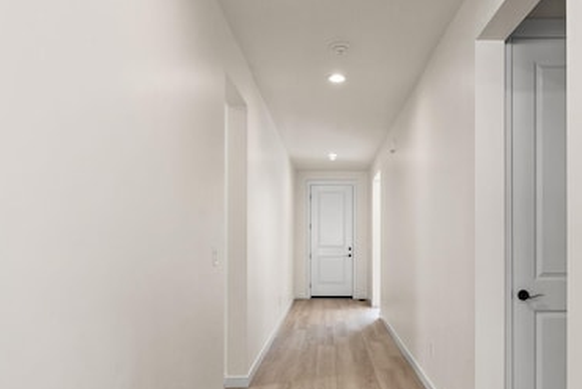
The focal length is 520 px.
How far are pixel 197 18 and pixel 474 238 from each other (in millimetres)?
1789

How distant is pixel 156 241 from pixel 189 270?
46cm

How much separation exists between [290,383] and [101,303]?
2981 millimetres

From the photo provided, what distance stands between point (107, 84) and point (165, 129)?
0.54 metres

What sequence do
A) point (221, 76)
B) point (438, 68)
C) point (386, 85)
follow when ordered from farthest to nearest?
point (386, 85)
point (438, 68)
point (221, 76)

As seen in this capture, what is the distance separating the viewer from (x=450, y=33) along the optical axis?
3.25 meters

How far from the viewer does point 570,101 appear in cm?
161

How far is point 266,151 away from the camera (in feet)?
17.7

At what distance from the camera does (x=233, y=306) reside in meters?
4.07

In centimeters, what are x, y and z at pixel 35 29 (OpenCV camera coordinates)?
(-55, -36, 118)

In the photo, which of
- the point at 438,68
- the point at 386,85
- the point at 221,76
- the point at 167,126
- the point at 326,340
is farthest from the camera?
the point at 326,340

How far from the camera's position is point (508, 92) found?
2.79m

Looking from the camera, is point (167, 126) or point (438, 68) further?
point (438, 68)

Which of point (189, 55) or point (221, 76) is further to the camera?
point (221, 76)

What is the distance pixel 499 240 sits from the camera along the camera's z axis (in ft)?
8.66

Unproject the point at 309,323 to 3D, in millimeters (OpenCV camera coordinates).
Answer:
(258, 1769, 7042)

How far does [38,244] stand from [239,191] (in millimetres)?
2975

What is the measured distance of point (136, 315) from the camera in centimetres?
174

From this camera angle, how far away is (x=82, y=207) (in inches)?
54.6

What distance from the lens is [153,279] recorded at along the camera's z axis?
6.29 feet

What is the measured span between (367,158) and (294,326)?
309cm

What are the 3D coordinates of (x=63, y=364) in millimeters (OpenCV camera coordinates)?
(-545, 411, 1277)

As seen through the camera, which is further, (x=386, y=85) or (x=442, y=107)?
(x=386, y=85)
